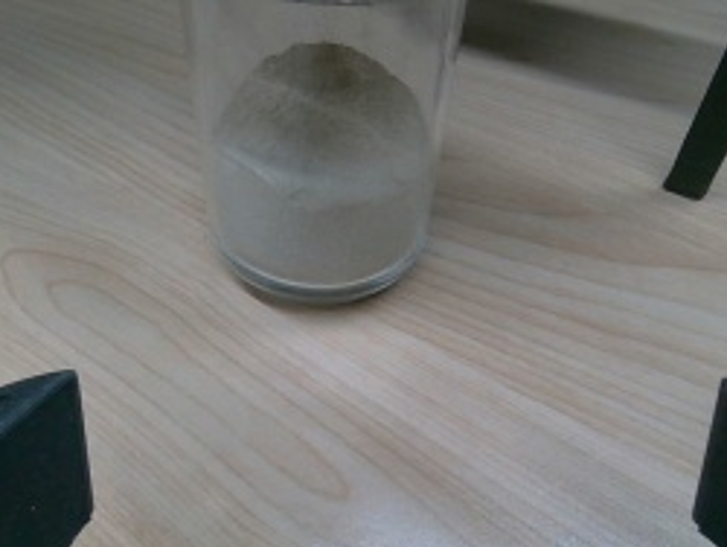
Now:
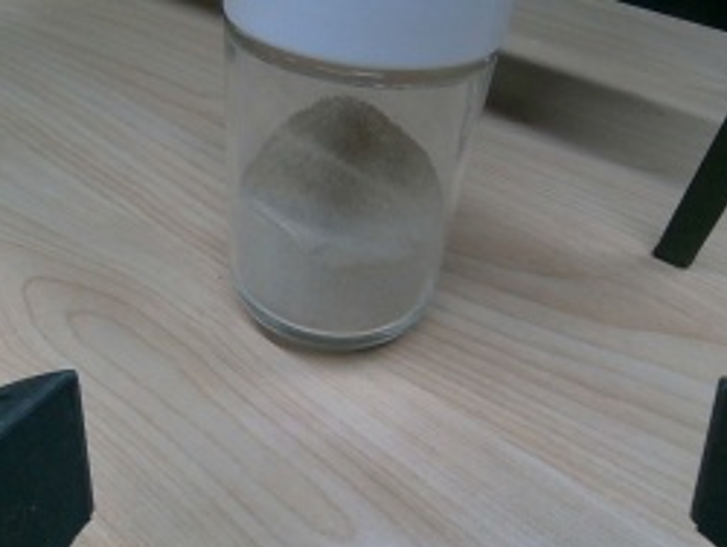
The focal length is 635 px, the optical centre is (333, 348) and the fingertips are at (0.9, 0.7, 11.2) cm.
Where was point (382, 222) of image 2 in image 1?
[364, 161]
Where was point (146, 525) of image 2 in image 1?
[131, 493]
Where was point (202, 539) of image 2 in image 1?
[188, 505]
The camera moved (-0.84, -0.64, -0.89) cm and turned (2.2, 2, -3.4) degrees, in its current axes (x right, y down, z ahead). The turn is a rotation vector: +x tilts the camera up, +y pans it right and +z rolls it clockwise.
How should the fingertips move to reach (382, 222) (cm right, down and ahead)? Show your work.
Match in image 1: (364, 161)
Lens distortion: small
Corrected for the turn = (364, 161) rotated by (-2.2, -2, 3.4) degrees = (352, 189)
Parallax in y = 189 − 222 = -33 px
Pixels from centre = 189 − 348 = -159 px
Depth = (focal length × move down − pixels from centre × move ahead) / parallax = (635 × (-0.64) − (-159) × (-0.89)) / (-33) = (-406.4 − 141.51) / (-33) = -547.91 / (-33) = 16.6 cm
Right of the camera = (x − centre x) × depth / focal length = (382 − 333) × 16.6 / 635 = 1.3 cm
Down from the camera = (y − centre y) × depth / focal length = (222 − 348) × 16.6 / 635 = -3.3 cm
From the fingertips = (right, down, depth) − fingertips = (1.3, -3.3, 16.6) − (0.9, 0.7, 11.2) = (0.4, -4.0, 5.4) cm
Between the fingers? no
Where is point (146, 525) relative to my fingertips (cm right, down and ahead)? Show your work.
Match in image 1: (131, 493)
Lens distortion: small
Corrected for the turn = (131, 493) rotated by (-2.2, -2, 3.4) degrees = (95, 508)
Parallax in x = 95 − 146 = -51 px
Pixels from centre = 95 − 333 = -238 px
Depth = (focal length × move right − pixels from centre × move ahead) / parallax = (635 × (-0.84) − (-238) × (-0.89)) / (-51) = (-533.4 − 211.82) / (-51) = -745.22 / (-51) = 14.6 cm
Right of the camera = (x − centre x) × depth / focal length = (146 − 333) × 14.6 / 635 = -4.3 cm
Down from the camera = (y − centre y) × depth / focal length = (525 − 348) × 14.6 / 635 = 4.1 cm
From the fingertips = (right, down, depth) − fingertips = (-4.3, 4.1, 14.6) − (0.9, 0.7, 11.2) = (-5.2, 3.4, 3.4) cm
Between the fingers? no
